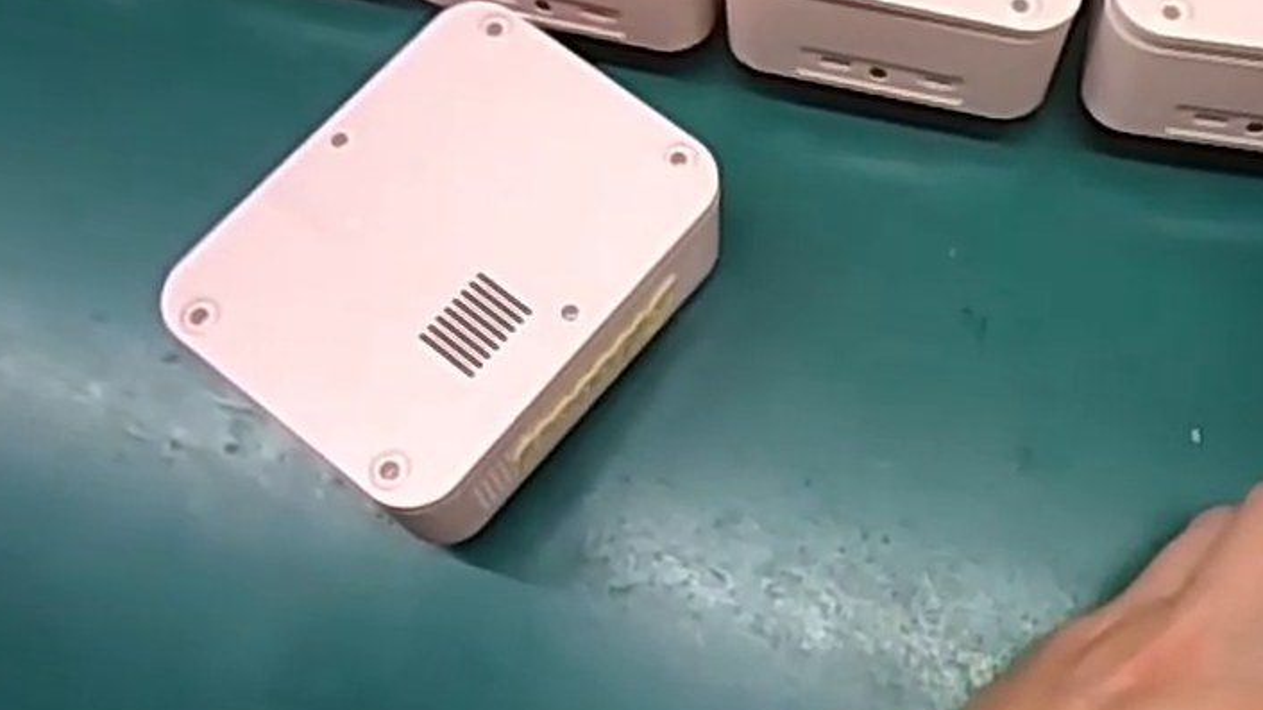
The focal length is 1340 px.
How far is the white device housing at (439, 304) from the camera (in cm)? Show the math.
Endpoints: (607, 76), (291, 434)
True span ≈ 13.4 cm
Span in pixels = sqrt((607 - 291)^2 + (434 - 76)^2) = 478 px
Distance from the camera = focal length * true span / span in pixels = 1340 * 13.4 / 478 = 37.6 cm
